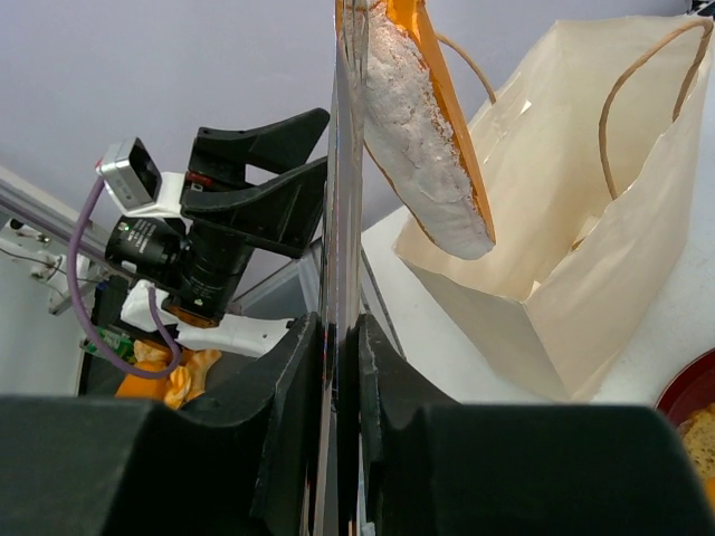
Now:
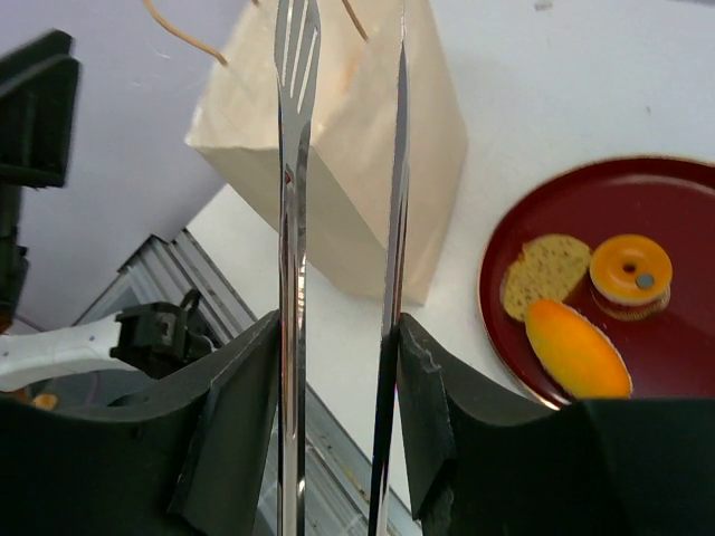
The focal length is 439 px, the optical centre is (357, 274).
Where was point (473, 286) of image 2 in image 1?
hidden
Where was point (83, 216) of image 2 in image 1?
hidden
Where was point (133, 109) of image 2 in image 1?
hidden
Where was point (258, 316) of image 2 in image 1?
[405, 351]
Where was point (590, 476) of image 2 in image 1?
on the gripper
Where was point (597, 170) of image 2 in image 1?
out of view
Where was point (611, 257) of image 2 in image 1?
out of view
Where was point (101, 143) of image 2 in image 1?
hidden
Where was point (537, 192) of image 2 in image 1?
out of view
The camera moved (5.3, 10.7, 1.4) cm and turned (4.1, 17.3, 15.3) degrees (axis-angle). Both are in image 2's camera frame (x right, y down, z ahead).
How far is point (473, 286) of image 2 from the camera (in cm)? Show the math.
Same point in image 1: hidden, so can't triangulate
Depth by eye ≈ 52.4 cm
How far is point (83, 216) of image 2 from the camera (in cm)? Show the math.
Same point in image 1: hidden, so can't triangulate
Depth by eye ≈ 72.0 cm
